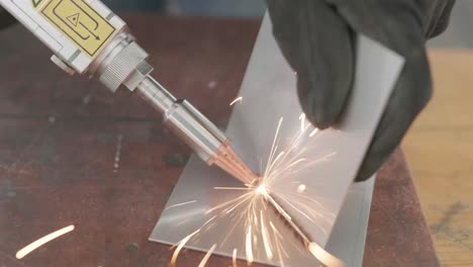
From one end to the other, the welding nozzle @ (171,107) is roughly 0.106 meters.
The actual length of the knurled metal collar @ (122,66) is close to 0.027 meters.
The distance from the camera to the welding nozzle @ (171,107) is 0.466 meters.
